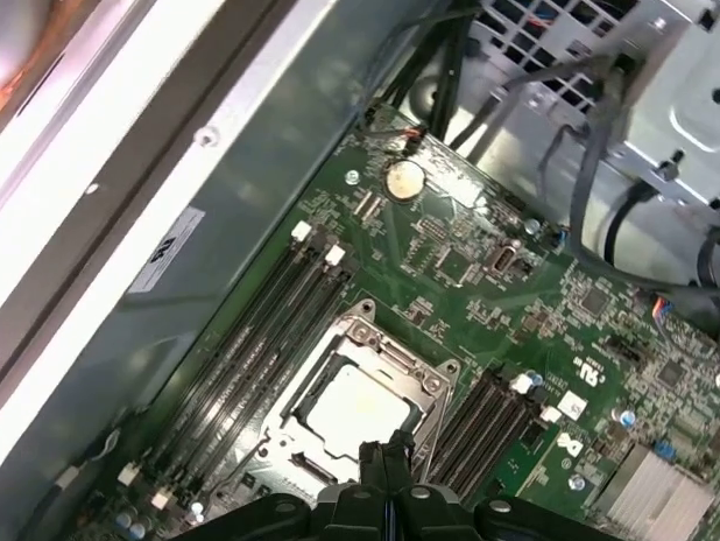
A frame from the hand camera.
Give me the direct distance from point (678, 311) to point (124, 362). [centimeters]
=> Around 28.0 cm, point to point.
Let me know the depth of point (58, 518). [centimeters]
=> Maybe 21.4 cm.
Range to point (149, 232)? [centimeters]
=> Its depth is about 9.5 cm.
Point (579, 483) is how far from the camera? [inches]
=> Its depth is about 9.8 in.
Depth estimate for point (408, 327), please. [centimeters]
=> Roughly 24.9 cm.
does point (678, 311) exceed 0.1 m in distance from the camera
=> yes
